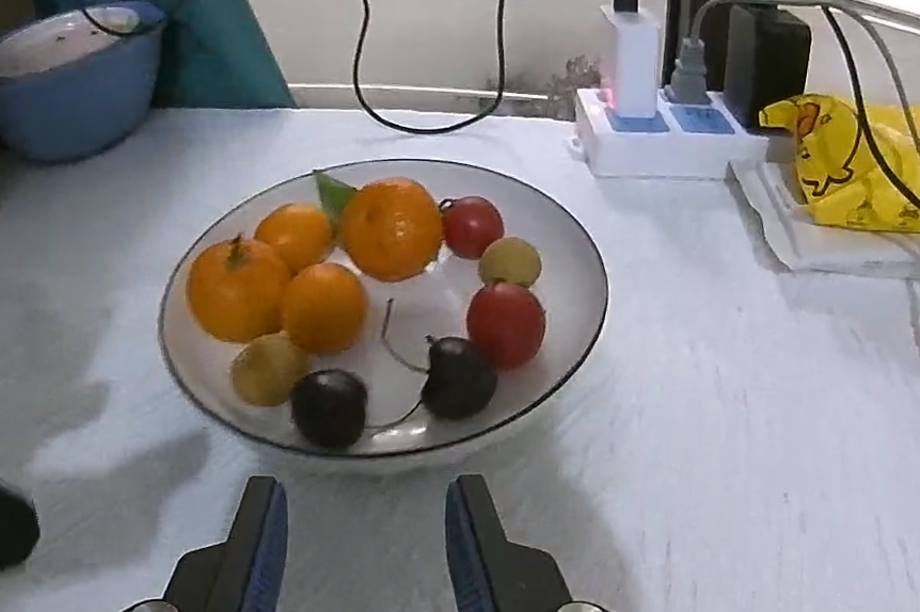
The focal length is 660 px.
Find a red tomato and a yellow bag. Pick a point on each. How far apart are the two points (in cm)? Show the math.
Red tomato: pixel (507, 320), depth ≈ 23.4 cm
Yellow bag: pixel (844, 190), depth ≈ 23.8 cm
Difference in the image plane ≈ 17.8 cm
Depth difference = 23.8 - 23.4 = 0.4 cm
Distance = sqrt(difference in the image plane^2 + depth difference^2) = sqrt(17.8^2 + 0.4^2) = 17.8 cm
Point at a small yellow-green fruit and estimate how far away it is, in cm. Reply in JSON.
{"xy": [512, 257], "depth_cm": 26.5}
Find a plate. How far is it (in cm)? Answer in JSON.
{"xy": [429, 305], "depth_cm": 27.9}
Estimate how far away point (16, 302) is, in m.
0.322
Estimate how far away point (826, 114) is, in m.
0.258
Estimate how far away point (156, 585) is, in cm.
20.1
